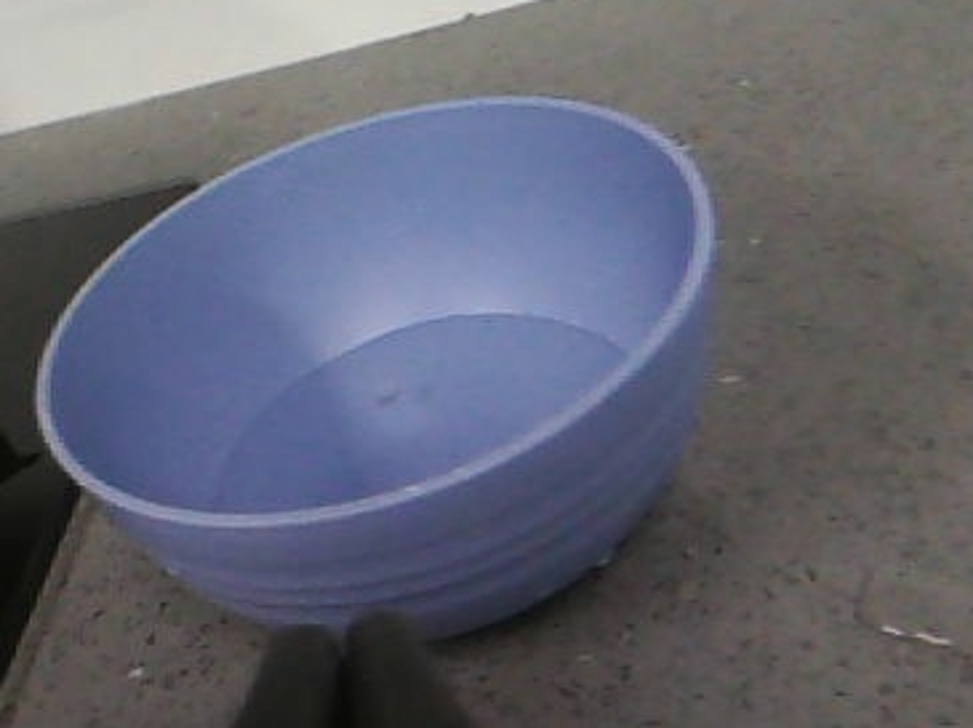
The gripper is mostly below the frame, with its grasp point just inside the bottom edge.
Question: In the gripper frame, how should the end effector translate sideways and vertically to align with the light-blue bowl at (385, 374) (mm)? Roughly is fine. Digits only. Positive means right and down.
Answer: (12, 55)

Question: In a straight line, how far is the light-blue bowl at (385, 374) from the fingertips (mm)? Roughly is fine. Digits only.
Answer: 234

